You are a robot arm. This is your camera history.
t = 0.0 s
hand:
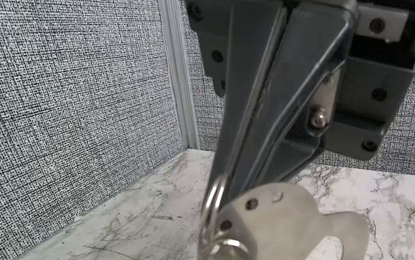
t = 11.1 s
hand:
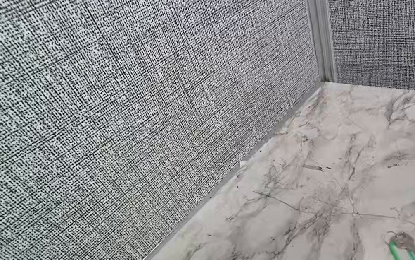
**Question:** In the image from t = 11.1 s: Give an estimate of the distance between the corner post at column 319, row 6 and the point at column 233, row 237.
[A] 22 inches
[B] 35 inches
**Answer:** [A]

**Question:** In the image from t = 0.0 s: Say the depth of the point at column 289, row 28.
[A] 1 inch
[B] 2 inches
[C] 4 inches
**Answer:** [C]

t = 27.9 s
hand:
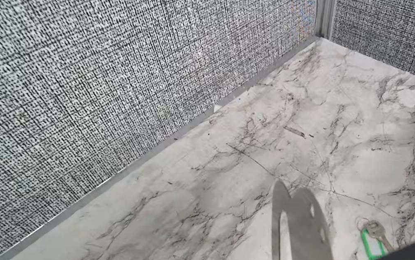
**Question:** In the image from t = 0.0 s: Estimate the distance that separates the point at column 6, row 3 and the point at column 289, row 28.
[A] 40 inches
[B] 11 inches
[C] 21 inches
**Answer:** [C]

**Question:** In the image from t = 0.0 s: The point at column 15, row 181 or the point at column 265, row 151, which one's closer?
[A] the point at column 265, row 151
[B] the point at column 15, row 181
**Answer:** [A]

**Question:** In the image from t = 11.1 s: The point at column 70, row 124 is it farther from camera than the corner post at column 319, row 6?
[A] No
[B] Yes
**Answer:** [A]

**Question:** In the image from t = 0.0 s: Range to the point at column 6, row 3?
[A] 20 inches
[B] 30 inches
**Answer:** [A]

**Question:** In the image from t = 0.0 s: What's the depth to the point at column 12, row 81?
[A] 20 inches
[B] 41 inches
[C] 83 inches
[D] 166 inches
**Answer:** [A]

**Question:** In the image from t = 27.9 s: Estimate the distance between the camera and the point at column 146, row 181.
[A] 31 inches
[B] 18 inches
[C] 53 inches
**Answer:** [B]

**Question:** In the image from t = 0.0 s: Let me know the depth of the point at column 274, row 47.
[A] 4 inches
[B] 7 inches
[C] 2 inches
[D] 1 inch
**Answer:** [A]

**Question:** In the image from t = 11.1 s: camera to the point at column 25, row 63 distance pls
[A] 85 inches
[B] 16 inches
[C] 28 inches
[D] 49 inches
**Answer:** [B]

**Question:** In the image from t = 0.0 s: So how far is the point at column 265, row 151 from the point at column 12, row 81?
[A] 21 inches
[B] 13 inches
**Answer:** [A]

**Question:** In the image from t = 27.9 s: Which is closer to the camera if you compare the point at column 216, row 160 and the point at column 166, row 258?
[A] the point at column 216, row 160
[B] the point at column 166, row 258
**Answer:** [B]

